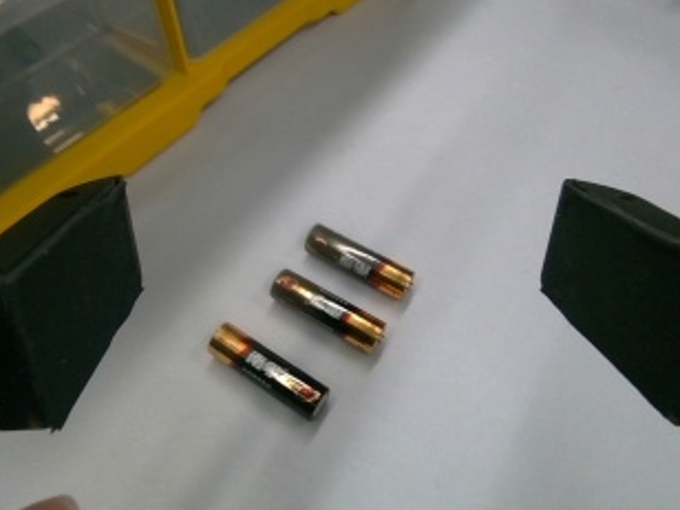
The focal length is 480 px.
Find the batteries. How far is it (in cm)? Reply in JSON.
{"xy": [325, 316], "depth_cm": 19.3}
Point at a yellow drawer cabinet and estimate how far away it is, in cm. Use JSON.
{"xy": [12, 146], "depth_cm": 20.0}
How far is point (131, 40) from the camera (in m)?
0.222
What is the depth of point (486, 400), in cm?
18.4
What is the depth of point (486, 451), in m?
0.174
